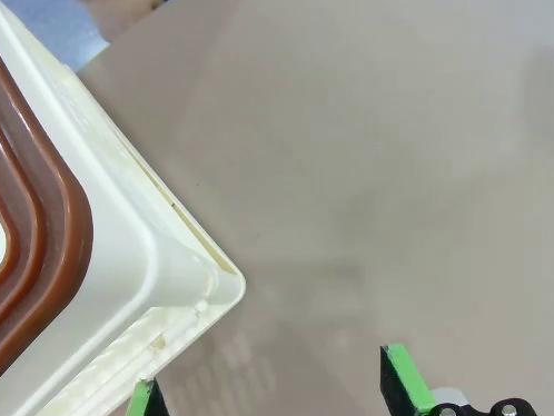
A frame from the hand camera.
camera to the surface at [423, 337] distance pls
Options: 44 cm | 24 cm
24 cm
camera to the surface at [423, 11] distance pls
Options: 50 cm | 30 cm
30 cm
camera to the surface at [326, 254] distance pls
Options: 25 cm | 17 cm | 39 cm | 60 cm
25 cm
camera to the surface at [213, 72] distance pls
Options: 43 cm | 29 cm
29 cm
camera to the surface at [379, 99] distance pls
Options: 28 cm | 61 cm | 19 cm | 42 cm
28 cm
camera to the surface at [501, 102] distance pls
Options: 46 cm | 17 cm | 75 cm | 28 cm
28 cm
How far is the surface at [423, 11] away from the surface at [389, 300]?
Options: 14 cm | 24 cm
24 cm
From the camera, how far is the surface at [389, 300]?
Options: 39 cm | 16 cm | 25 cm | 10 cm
25 cm
